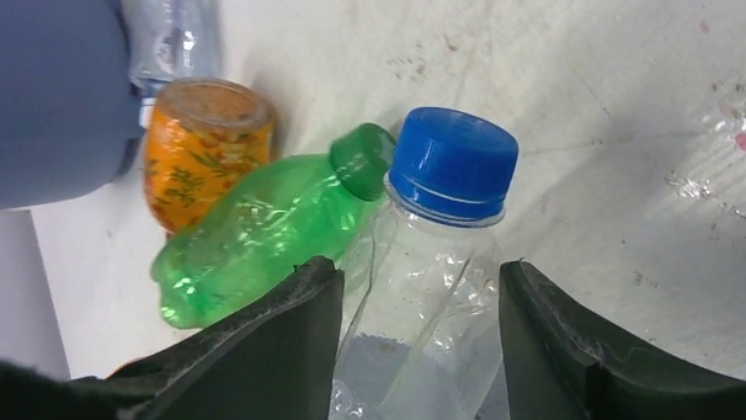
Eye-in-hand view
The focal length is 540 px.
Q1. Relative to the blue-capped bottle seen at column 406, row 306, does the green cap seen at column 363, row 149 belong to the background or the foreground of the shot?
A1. The background.

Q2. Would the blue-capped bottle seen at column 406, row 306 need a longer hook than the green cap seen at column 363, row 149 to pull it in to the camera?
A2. No.

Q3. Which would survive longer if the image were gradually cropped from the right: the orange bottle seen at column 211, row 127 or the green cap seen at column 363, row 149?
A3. The orange bottle.

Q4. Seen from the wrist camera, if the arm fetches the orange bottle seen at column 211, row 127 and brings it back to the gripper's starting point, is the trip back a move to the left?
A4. No.

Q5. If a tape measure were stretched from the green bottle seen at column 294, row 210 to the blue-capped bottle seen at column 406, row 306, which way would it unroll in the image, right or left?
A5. Right.

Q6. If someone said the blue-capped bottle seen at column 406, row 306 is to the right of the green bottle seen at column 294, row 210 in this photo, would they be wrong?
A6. No.

